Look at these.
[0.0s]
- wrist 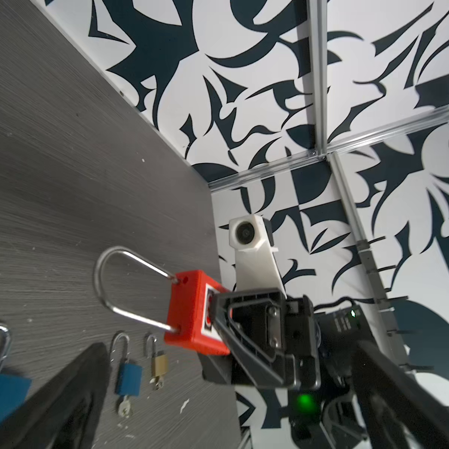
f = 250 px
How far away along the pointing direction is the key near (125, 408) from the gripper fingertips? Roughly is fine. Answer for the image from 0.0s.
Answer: 134 millimetres
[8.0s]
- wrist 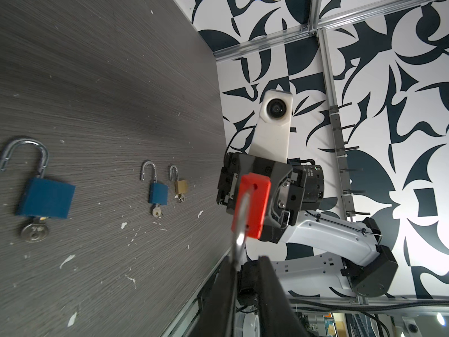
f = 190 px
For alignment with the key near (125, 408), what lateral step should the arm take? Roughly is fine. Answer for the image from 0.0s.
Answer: 136 millimetres to the left
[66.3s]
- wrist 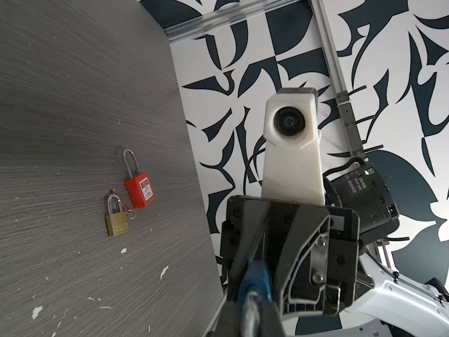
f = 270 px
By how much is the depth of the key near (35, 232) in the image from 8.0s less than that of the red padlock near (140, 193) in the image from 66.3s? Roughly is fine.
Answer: 238 millimetres
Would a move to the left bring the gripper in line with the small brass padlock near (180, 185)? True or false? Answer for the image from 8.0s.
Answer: true
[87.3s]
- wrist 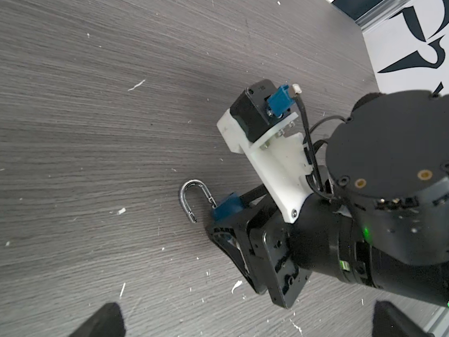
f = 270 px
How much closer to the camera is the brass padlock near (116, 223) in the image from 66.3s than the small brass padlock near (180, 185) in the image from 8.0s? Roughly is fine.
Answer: 60 millimetres
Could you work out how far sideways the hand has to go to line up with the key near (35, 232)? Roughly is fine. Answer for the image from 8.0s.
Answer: 204 millimetres to the left
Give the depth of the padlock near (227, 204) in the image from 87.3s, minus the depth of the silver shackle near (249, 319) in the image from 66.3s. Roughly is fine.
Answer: 198 millimetres
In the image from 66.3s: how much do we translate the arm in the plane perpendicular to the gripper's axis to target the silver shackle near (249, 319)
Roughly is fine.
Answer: 2 millimetres to the right, then 12 millimetres up
